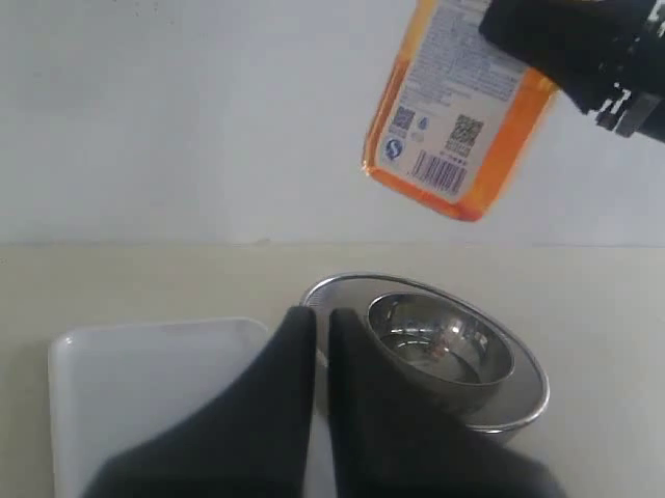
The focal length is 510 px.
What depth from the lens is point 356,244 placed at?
809 mm

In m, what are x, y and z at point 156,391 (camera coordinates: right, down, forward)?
(-0.143, 0.138, 0.426)

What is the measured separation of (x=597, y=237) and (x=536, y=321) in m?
0.462

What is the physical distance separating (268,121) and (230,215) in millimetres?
138

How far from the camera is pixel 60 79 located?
0.530m

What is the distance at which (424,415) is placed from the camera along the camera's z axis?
7.2 cm

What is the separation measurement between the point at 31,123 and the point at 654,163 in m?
1.041

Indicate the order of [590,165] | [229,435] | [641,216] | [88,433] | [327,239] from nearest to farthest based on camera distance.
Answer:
[229,435], [88,433], [327,239], [590,165], [641,216]

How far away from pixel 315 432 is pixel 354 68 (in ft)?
1.437

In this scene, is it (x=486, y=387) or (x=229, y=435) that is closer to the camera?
(x=229, y=435)

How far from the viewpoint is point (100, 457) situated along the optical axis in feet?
1.174

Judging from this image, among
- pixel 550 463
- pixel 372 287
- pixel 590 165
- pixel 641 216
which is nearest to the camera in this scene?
pixel 550 463

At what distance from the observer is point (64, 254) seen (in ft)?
1.970

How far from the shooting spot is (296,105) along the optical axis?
0.645 m

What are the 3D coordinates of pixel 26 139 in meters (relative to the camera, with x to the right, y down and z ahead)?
(-0.319, -0.091, 0.544)

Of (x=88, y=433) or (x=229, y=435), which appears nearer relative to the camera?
(x=229, y=435)

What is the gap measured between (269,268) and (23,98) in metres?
0.332

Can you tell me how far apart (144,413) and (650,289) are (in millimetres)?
848

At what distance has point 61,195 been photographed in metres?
0.587

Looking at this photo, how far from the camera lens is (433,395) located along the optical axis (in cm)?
41.1

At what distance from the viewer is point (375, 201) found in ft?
2.552

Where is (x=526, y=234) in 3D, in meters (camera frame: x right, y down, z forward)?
(0.367, 0.018, 0.962)

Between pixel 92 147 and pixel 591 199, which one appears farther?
pixel 591 199
